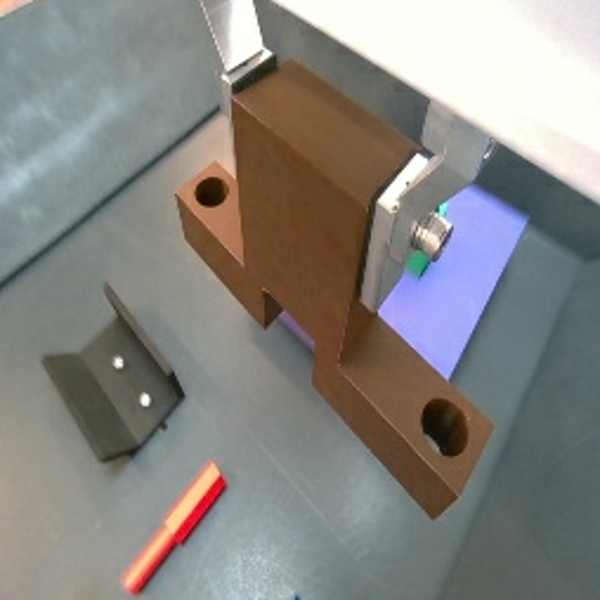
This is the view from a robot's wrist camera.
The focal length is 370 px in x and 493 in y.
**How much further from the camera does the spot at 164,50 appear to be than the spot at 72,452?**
193 mm

